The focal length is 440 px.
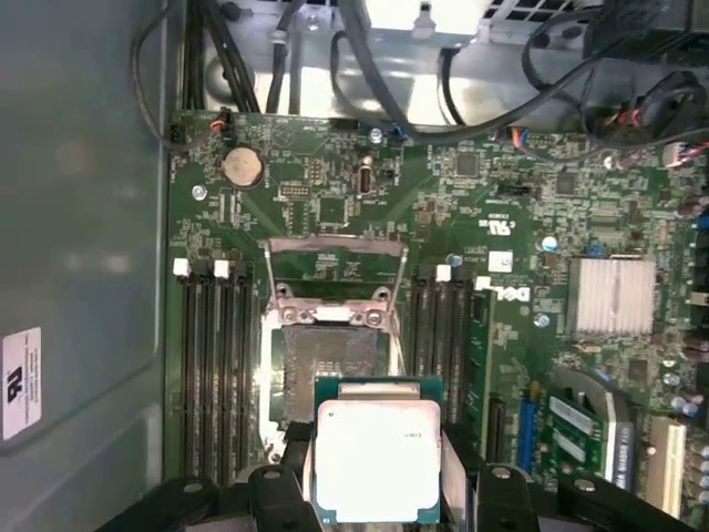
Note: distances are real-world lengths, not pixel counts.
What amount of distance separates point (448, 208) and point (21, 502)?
22.1cm

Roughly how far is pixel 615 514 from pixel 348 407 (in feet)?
0.256

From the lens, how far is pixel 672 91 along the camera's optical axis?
235 mm

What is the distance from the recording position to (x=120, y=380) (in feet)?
0.644

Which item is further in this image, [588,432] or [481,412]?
[481,412]

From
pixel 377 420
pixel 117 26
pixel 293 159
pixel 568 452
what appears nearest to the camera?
pixel 377 420

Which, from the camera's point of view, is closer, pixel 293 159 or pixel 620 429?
pixel 620 429

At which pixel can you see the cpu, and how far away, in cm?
(377, 457), 14.4 cm

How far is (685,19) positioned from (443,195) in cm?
12.5

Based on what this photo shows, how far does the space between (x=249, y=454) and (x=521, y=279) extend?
0.185 m

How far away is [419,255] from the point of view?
0.816 ft

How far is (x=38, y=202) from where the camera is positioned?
0.136 m

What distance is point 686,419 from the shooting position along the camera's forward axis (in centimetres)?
26.0

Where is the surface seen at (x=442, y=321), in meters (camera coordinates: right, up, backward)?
(0.050, -0.029, -0.248)

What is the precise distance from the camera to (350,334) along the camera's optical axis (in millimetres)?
243

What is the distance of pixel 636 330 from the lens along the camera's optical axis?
250 mm

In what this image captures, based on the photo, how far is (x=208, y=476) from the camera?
0.246 meters

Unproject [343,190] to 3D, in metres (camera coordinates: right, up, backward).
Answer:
(-0.006, 0.045, -0.244)
